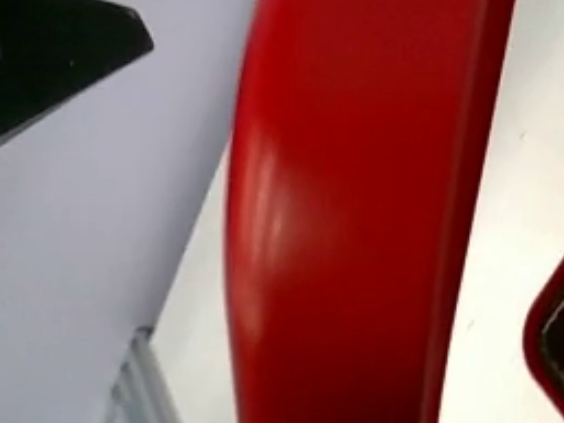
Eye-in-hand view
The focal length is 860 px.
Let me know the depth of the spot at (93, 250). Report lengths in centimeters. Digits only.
73.3
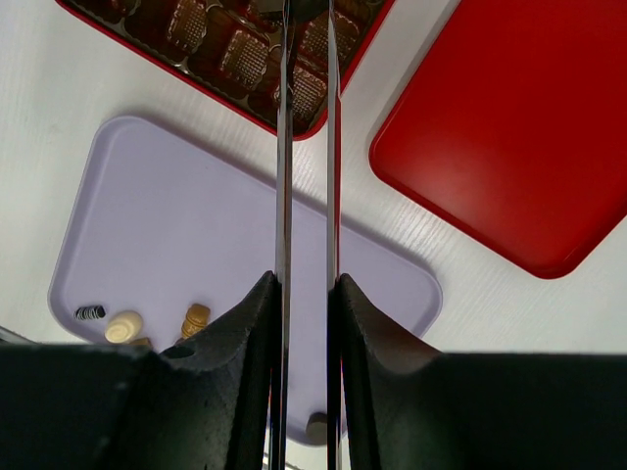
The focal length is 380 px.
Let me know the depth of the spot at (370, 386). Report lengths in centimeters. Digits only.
6.3
